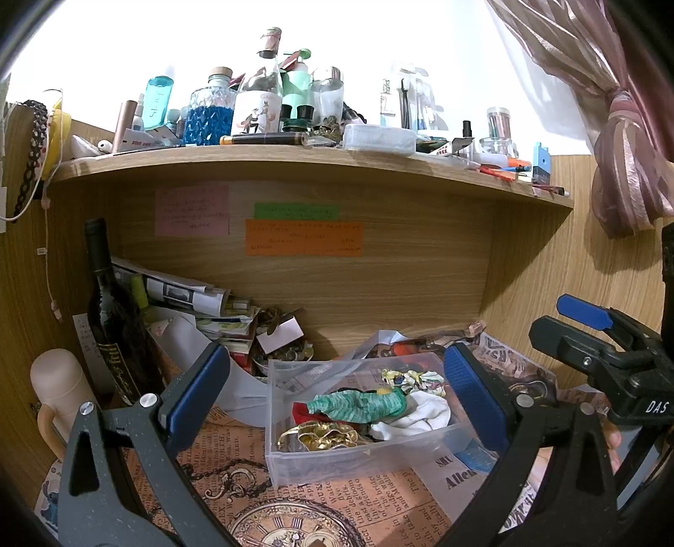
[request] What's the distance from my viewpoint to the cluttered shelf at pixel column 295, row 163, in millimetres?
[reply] about 216 millimetres
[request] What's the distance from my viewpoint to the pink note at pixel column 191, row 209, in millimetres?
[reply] about 389 millimetres
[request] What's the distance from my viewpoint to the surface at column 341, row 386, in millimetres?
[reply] about 398 millimetres
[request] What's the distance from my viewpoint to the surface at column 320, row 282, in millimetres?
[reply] about 473 millimetres
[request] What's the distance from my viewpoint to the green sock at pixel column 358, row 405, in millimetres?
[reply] about 248 millimetres
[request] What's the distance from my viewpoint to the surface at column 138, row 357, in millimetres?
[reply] about 220 millimetres
